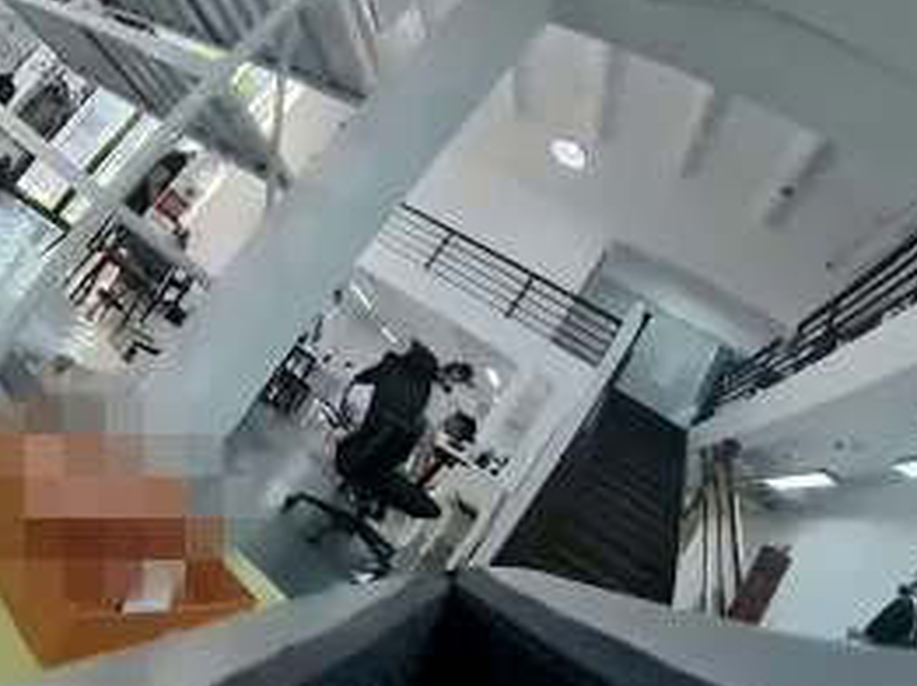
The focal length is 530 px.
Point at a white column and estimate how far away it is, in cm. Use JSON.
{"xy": [306, 246], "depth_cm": 153.7}
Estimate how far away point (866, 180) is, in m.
5.430
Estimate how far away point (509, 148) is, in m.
8.620
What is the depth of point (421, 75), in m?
1.718
